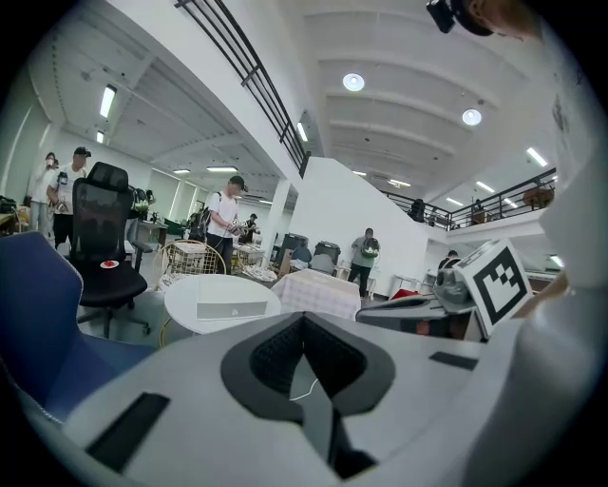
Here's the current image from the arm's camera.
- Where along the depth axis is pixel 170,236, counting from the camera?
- 14.0 feet
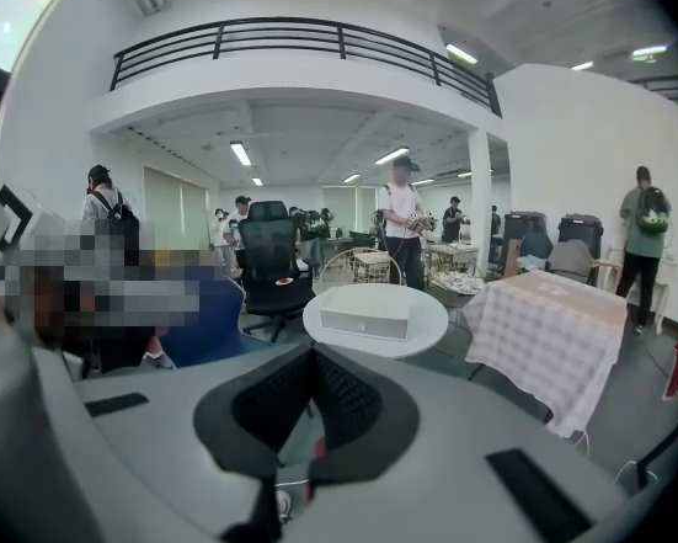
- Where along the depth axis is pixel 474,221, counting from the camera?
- 8.8 feet
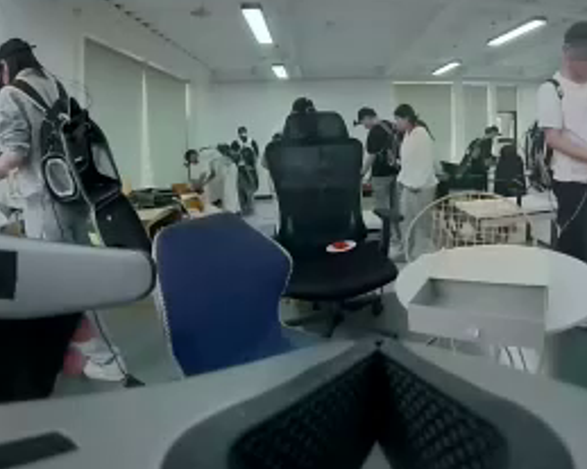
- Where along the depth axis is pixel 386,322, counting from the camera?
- 5.8 feet
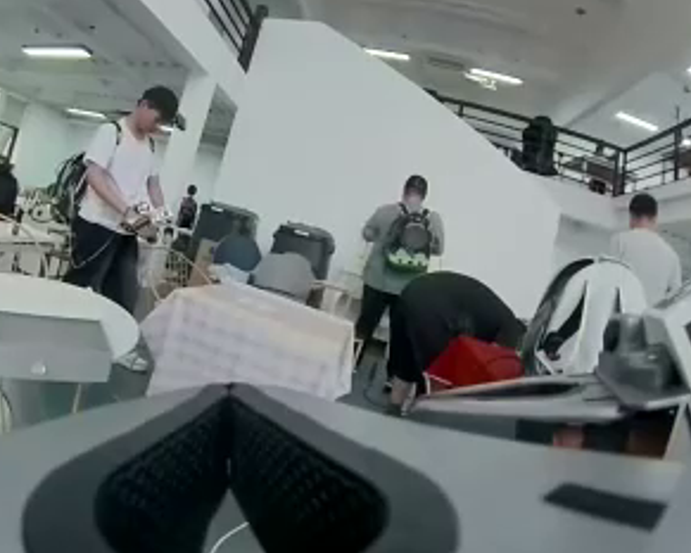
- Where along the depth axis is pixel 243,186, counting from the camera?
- 13.1 feet
